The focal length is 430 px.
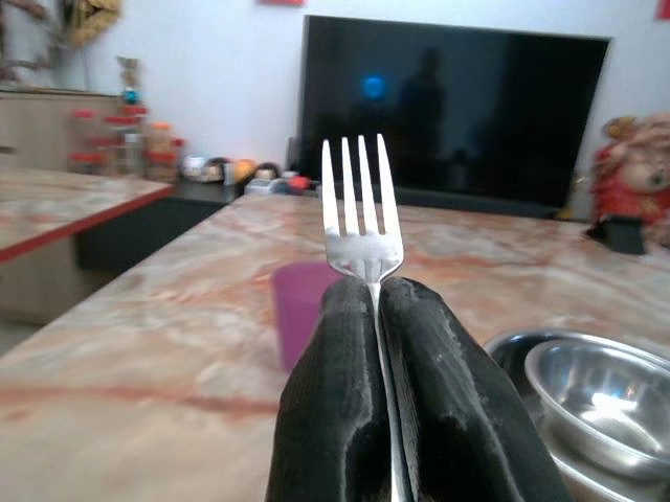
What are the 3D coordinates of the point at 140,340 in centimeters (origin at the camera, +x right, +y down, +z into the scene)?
(-17.2, 8.2, 37.8)

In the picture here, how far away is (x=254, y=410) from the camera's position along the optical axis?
0.994 feet

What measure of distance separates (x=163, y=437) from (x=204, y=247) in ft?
1.227

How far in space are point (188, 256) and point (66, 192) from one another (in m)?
0.507

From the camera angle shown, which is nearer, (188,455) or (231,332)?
(188,455)

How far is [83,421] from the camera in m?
0.282

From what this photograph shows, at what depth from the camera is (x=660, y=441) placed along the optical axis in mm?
281

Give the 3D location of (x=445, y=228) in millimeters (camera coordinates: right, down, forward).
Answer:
(216, -39, 815)

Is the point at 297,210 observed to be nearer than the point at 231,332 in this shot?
No

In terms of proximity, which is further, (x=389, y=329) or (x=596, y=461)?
(x=596, y=461)

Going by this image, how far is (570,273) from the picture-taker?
0.620 m

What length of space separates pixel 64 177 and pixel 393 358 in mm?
1153

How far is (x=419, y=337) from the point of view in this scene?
7.1 cm

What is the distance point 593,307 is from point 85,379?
53.8 centimetres

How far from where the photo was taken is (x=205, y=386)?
1.064ft

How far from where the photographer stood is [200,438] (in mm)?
275

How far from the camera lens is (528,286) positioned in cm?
55.8

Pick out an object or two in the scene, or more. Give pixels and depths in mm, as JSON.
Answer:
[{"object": "fork", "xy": [363, 250], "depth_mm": 120}]
